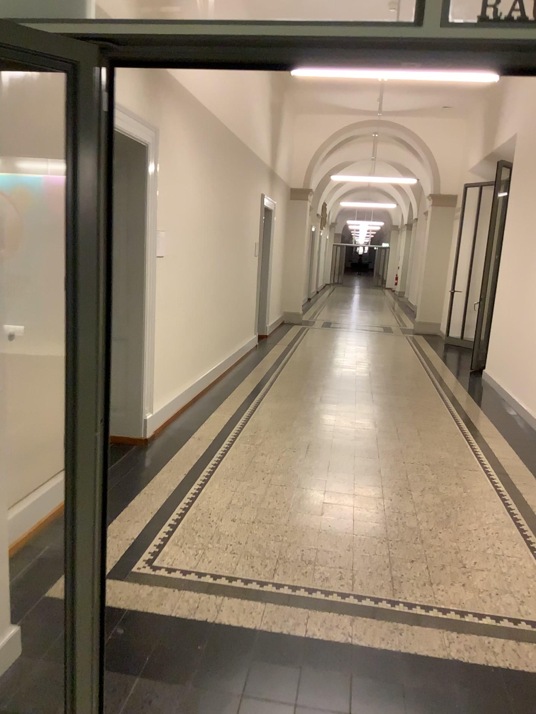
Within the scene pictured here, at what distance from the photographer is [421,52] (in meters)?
1.41

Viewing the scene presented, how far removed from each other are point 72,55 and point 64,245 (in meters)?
0.46

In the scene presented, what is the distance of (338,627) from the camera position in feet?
8.56

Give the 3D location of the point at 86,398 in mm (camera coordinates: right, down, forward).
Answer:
(-501, 138, 1646)

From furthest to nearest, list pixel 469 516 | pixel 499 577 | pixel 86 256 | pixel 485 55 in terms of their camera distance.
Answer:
pixel 469 516
pixel 499 577
pixel 86 256
pixel 485 55

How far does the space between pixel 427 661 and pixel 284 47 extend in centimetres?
233

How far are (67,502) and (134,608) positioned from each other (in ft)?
4.25

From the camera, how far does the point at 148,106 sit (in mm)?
4395

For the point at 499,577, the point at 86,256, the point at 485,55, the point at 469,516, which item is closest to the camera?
the point at 485,55

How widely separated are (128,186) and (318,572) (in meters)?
3.18

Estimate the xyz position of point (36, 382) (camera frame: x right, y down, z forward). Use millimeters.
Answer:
(-601, 86, 1545)

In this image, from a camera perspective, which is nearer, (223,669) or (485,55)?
(485,55)

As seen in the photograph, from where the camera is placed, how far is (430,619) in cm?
271

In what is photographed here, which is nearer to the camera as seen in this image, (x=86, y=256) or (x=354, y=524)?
(x=86, y=256)

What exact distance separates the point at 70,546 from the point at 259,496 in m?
2.41

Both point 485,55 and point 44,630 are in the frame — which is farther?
point 44,630

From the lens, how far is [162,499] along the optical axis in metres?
3.78

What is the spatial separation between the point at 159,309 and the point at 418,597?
9.60ft

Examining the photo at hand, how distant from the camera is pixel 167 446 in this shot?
475cm

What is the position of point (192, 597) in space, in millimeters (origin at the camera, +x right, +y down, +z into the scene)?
(-346, 1157, 2764)

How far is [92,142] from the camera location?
153cm

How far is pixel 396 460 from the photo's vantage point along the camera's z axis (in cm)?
474

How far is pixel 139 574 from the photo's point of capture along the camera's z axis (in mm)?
2916
